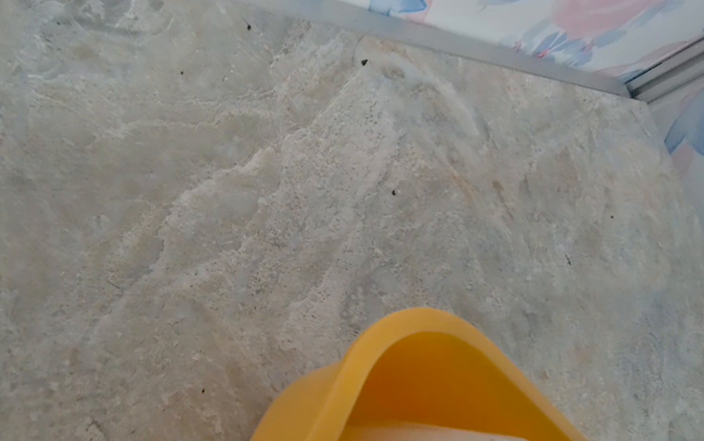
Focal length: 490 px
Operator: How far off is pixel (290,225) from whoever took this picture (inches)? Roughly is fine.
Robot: 9 in
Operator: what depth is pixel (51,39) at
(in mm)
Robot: 187 mm
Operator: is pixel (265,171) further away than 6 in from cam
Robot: Yes
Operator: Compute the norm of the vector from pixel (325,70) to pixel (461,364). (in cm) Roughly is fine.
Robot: 18 cm
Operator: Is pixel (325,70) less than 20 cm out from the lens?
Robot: No
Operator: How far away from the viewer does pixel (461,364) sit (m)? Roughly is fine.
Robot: 0.19 m
